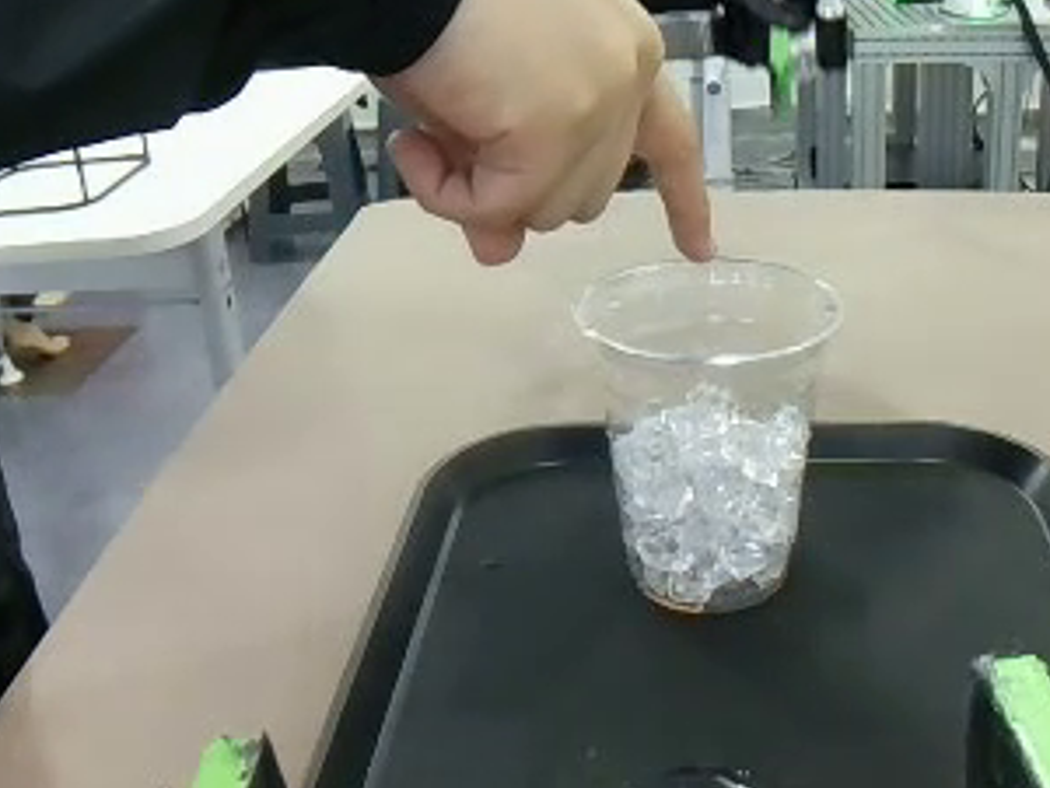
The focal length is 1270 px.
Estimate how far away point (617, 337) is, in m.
0.429
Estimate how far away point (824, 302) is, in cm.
42.6
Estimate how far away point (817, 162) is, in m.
2.646
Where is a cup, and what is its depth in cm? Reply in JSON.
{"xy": [687, 509], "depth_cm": 41.9}
